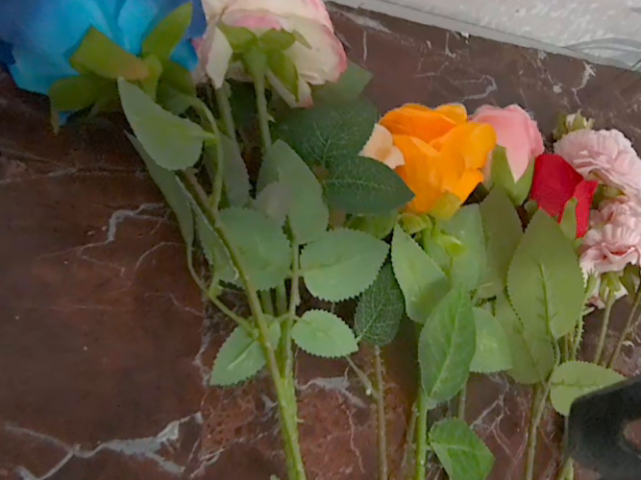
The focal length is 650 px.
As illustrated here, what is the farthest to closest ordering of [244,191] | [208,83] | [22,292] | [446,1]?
1. [446,1]
2. [208,83]
3. [244,191]
4. [22,292]

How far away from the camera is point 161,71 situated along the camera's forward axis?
0.960 ft

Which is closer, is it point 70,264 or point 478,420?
point 70,264

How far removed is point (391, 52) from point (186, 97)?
17.9 cm

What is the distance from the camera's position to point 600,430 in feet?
0.52

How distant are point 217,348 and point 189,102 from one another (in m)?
0.10

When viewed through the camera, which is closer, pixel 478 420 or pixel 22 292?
pixel 22 292

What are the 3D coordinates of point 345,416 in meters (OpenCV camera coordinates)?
(0.015, 0.079, 0.314)

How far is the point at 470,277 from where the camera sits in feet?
1.21

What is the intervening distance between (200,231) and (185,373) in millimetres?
55

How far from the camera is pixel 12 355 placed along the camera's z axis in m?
0.26

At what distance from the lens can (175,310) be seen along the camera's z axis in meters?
0.30

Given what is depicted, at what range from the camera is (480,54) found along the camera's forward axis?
1.581 feet

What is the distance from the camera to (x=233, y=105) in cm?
33.0

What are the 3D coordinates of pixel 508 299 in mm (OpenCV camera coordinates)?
(112, 33, 365)

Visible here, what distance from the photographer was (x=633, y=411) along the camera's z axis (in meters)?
0.15

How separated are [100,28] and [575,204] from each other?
27.8 centimetres

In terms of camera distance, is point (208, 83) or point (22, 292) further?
point (208, 83)

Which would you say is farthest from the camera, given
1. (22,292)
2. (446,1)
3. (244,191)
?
(446,1)

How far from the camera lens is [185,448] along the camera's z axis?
275 millimetres

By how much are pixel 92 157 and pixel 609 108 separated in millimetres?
450

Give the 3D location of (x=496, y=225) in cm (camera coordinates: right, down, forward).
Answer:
(10.9, -0.8, 38.3)

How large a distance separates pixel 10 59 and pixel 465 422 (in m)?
0.26
